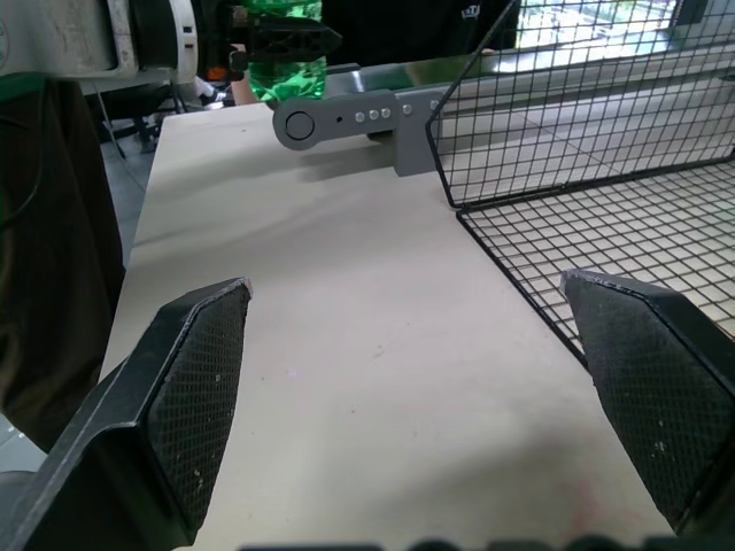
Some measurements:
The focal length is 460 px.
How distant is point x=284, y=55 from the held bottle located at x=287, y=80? The direct distance between the held bottle located at x=287, y=80 and point x=284, y=55 works out to 2.1 cm.
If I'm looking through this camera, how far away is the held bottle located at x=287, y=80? The z-distance from the camera to the held bottle located at x=287, y=80 is 32.6 cm.
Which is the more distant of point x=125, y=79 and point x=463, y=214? Of point x=125, y=79 and point x=463, y=214, the camera is farther from point x=463, y=214.
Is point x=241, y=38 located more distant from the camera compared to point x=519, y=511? yes
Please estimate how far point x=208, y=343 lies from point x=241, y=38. Between point x=208, y=343 and point x=241, y=38, the distance is 27.4 cm.
